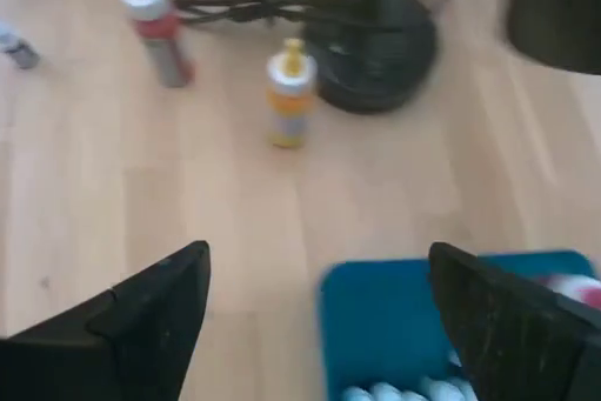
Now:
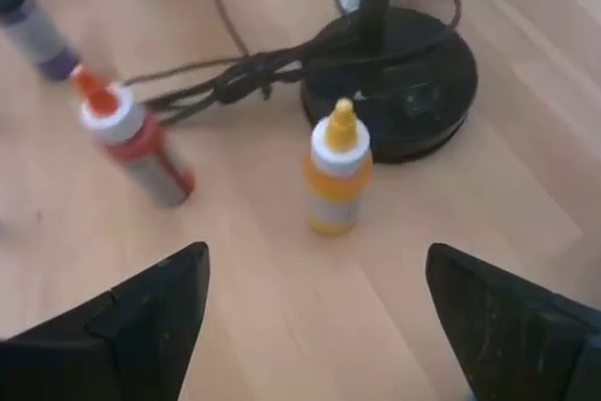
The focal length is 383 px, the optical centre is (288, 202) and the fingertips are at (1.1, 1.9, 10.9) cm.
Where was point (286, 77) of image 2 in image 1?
[289, 15]
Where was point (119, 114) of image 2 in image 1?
out of view
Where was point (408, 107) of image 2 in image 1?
[367, 69]
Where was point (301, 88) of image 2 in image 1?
[299, 30]
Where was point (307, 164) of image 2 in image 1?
[266, 79]
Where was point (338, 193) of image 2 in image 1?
[284, 109]
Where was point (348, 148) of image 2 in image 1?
[295, 76]
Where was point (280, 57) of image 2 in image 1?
out of view
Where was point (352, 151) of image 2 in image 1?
[298, 78]
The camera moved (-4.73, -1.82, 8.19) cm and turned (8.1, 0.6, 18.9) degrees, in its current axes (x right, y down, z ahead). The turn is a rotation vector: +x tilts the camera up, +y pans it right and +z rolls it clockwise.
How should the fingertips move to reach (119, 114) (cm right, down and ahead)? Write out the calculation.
Match in image 1: out of view, so can't triangulate
Depth by eye ≈ 19.0 cm
Right of the camera = (x − centre x) × depth ÷ focal length = (119 − 288) × 19.0 ÷ 383 = -8.4 cm
Down from the camera = (y − centre y) × depth ÷ focal length = (114 − 202) × 19.0 ÷ 383 = -4.4 cm
From the fingertips = (right, down, depth) − fingertips = (-8.4, -4.4, 19.0) − (1.1, 1.9, 10.9) = (-9.5, -6.3, 8.1) cm
Would the fingertips close on that exact spot? no
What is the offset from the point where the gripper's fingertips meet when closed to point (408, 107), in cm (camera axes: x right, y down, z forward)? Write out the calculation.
Match in image 1: (367, 69)
Lens distortion: small
Corrected for the turn = (367, 69) rotated by (-8.1, -0.6, -18.9) degrees = (323, 110)
Disparity in x = 323 − 408 = -85 px
Pixels from centre = 323 − 288 = 35 px
Depth = (focal length × move right − pixels from centre × move ahead) ÷ disparity = (383 × (-4.73) − 35 × 8.19) ÷ (-85) = (-1811.59 − 286.65) ÷ (-85) = -2098.24 ÷ (-85) = 24.7 cm
Right of the camera = (x − centre x) × depth ÷ focal length = (408 − 288) × 24.7 ÷ 383 = 7.7 cm
Down from the camera = (y − centre y) × depth ÷ focal length = (107 − 202) × 24.7 ÷ 383 = -6.1 cm
From the fingertips = (right, down, depth) − fingertips = (7.7, -6.1, 24.7) − (1.1, 1.9, 10.9) = (6.6, -8.0, 13.8) cm
Would the fingertips close on that exact spot? no
